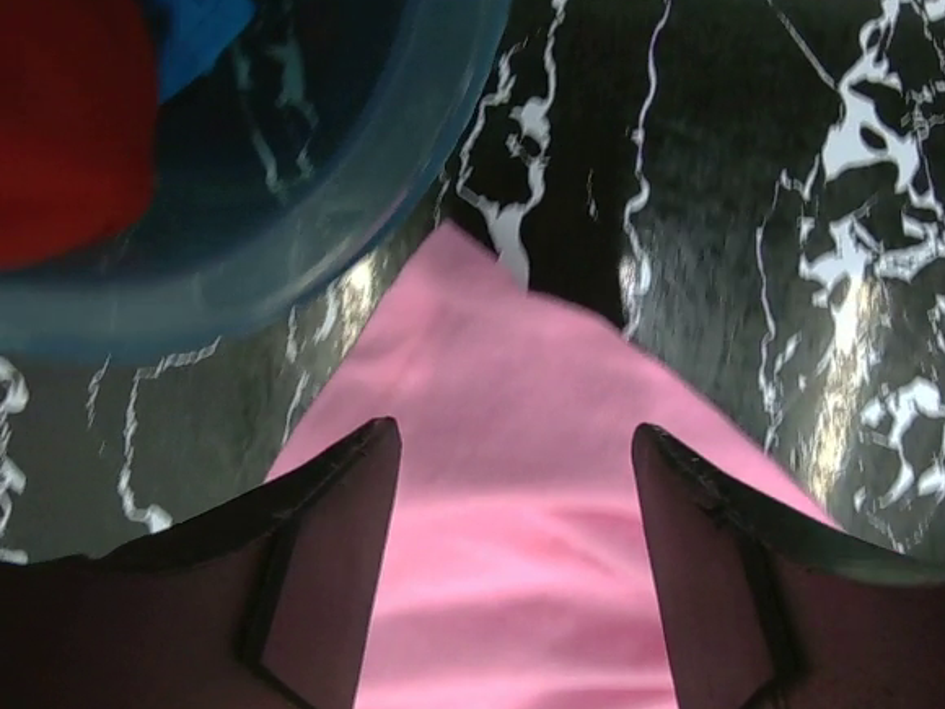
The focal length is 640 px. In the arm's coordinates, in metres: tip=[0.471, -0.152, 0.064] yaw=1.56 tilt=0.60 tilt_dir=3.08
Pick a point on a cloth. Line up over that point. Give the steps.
Cloth: at (515, 634)
Going straight down, the gripper lands at: (512, 385)
Gap right in the image ≈ 0.002 m
Gap up in the image ≈ -0.091 m
Image right, in the arm's axes = (cos(yaw), sin(yaw)) = (cos(1.56), sin(1.56)) = (0.011, 1.000)
Image up, in the arm's axes = (-sin(yaw), cos(yaw)) = (-1.000, 0.011)
Move = gap right × image right + gap up × image up = 0.002 × (0.011, 1.000) + (-0.091) × (-1.000, 0.011) = (0.091, 0.001) m
Goal = tip + move = (0.471, -0.152) + (0.091, 0.001) = (0.562, -0.151) m
Length of the move = √(0.091² + 0.001²) = 0.091 m
Lined up before the move (within 0.02 m)? 0.091 ≥ 0.02, so no
